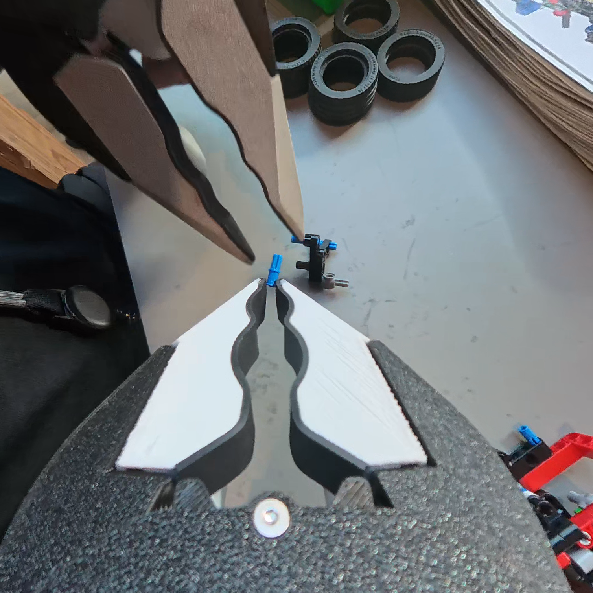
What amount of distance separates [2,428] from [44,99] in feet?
0.47

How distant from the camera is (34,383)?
150 mm

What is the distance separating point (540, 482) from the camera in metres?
0.16

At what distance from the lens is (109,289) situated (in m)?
0.21

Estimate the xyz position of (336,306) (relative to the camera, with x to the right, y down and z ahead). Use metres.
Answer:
(0.023, 0.007, 0.198)

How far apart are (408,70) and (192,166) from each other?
181 mm

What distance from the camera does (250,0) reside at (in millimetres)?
105

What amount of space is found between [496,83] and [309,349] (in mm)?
237

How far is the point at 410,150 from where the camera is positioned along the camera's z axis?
0.22m

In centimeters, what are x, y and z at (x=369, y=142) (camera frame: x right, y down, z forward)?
(4.7, -10.2, 22.3)

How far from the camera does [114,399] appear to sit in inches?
2.85

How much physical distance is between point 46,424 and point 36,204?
14.3 centimetres

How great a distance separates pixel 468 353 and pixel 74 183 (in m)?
0.44

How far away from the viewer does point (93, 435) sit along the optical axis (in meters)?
0.06

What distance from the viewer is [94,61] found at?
0.363 ft

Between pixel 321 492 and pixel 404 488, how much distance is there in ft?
0.44

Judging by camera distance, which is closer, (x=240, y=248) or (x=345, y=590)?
(x=345, y=590)

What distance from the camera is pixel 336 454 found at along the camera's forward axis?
0.213ft

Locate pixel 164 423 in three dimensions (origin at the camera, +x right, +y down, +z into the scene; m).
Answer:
(-0.030, 0.029, 0.068)
